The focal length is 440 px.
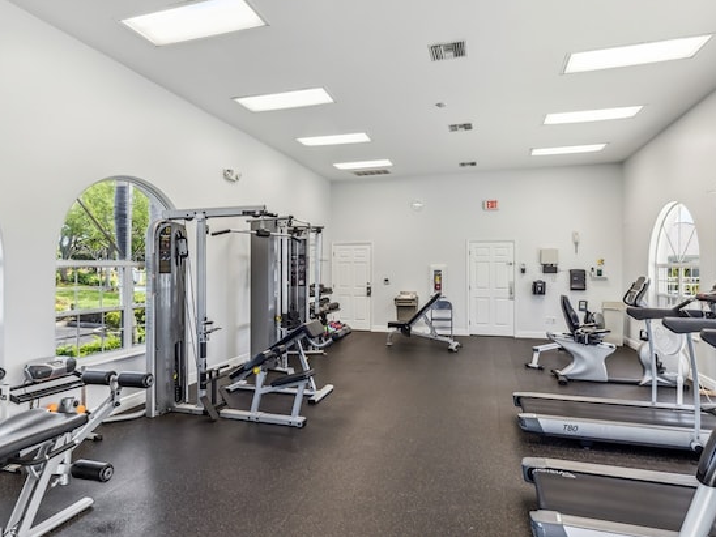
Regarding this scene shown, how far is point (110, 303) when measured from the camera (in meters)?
4.30

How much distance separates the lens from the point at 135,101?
14.0ft

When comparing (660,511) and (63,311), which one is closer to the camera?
(660,511)

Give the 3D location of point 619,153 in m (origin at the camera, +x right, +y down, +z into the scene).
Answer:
(4.40, -1.93, 7.48)

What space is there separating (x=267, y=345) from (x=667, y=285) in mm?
5839

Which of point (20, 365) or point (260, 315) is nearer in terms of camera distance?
point (20, 365)

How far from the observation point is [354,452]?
331 centimetres

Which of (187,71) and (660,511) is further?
(187,71)

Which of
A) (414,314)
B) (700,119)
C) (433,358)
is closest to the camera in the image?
(700,119)

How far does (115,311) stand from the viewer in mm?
4362

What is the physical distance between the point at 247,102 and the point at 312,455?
3.94 meters

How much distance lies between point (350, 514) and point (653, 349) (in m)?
3.40

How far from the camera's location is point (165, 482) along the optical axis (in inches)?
110

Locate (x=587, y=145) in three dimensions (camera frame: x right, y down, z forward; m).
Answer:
(3.62, -1.94, 7.01)

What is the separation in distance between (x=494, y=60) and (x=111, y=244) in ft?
13.5

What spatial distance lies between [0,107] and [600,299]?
894cm

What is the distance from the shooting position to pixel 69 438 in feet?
7.68

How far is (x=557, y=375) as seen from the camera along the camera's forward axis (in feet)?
18.4

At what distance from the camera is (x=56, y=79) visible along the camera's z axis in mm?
3488

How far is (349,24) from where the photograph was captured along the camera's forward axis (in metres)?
3.43

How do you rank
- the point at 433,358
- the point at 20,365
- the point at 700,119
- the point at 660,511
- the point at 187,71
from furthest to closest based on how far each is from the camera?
the point at 433,358, the point at 700,119, the point at 187,71, the point at 20,365, the point at 660,511

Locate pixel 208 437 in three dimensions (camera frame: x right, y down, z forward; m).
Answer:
(-1.24, 1.40, 3.58)

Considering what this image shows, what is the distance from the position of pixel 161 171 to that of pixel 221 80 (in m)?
1.16
